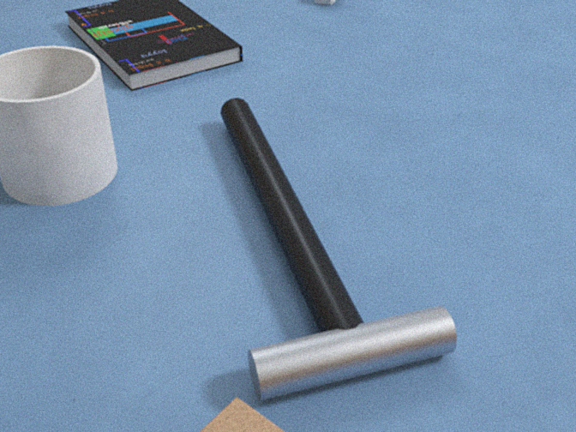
If you measured from the camera, would the book @ (153, 40) or the hammer @ (321, 291) be closer? Return JSON. -> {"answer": "hammer"}
Give the depth of the mug @ (38, 132) relative to the camera. Report lengths in mm. Return JSON. -> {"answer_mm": 447}
Please report the distance between the lens and pixel (39, 141). Report lengths in mm. Return JSON. -> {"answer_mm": 451}
Estimate depth: pixel (202, 392). Report lengths in mm. Return JSON. -> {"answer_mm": 360}
Checking: how far is pixel (177, 33) from my camera right now? Report lengths in mm. Return JSON. -> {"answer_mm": 677}
How far away does pixel (318, 362) sit from the point where this was shot? Report lengths in mm. Return JSON. -> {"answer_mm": 348}
